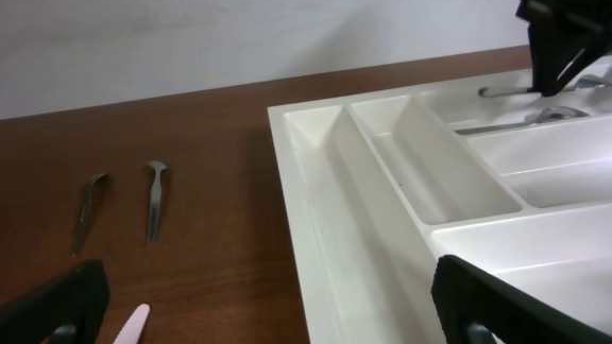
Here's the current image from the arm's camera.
Seen from the wrist camera, the metal utensil near (155, 202) is offset from the fingertips by thirteen centimetres to the left.
In the pointing direction, the distance still to close between the jaws and the metal utensil near (155, 202) is twenty-four centimetres.
